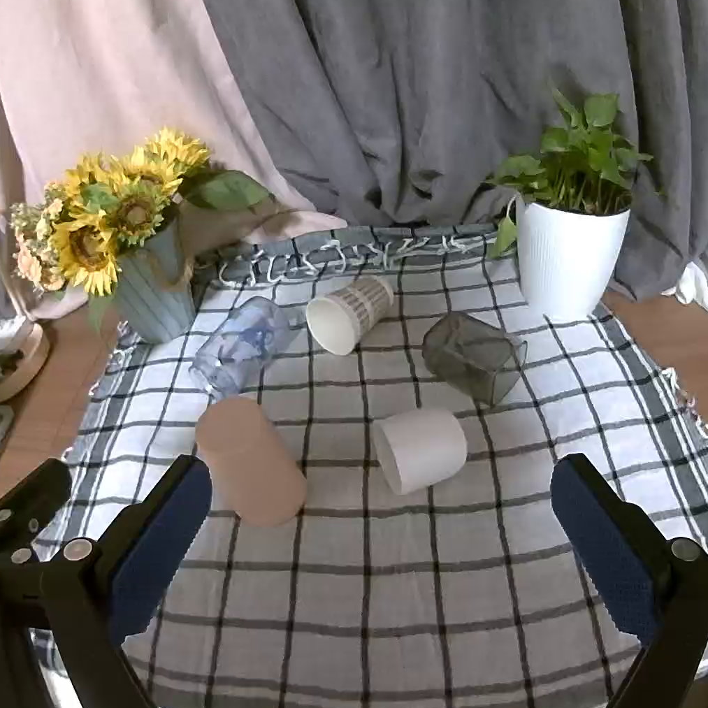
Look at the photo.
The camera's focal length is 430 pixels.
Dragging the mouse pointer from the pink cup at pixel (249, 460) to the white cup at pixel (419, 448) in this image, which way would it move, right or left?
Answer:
right
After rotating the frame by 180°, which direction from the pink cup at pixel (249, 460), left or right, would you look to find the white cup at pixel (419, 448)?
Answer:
left
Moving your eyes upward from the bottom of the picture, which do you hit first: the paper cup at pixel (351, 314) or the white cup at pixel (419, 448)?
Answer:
the white cup
